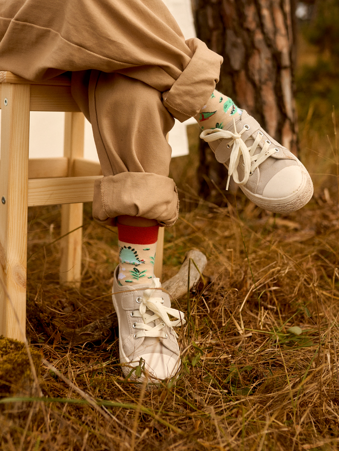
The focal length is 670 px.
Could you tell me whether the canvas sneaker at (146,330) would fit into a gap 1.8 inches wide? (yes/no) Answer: no
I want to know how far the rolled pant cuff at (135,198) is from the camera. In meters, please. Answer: 0.859 meters from the camera.
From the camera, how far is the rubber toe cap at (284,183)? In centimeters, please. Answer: Approximately 91.2 centimeters.
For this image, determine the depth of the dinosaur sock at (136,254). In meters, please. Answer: It's 0.923 meters away.
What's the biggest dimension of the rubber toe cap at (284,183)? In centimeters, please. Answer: 6.3 centimeters or so.
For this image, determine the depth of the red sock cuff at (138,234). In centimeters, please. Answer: The depth is 91.7 centimeters.
